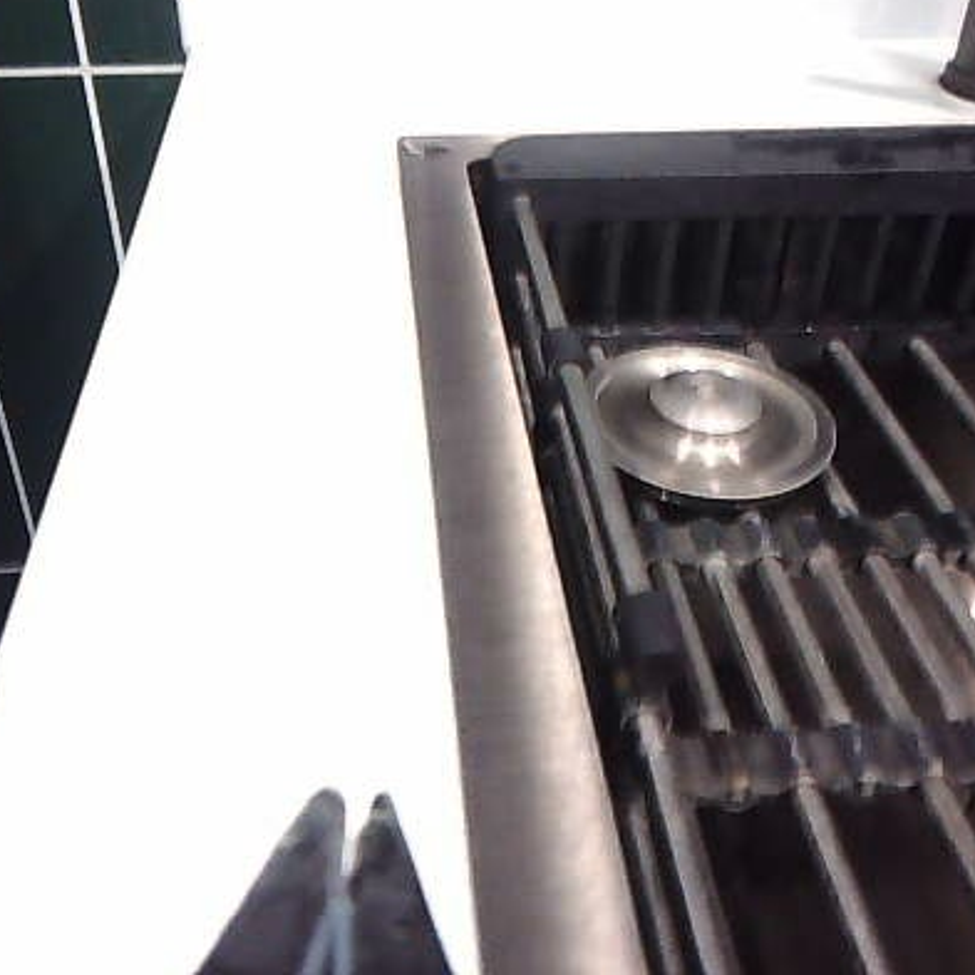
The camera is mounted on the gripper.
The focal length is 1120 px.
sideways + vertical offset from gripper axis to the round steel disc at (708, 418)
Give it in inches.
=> 3.4 right, 4.3 down
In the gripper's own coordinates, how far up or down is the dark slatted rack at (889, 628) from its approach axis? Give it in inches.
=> 5.6 down
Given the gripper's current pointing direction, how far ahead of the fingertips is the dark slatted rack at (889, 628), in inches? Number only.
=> 7.4
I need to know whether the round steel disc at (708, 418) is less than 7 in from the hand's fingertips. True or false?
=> false
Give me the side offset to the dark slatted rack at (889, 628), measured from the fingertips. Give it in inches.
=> 5.1 right
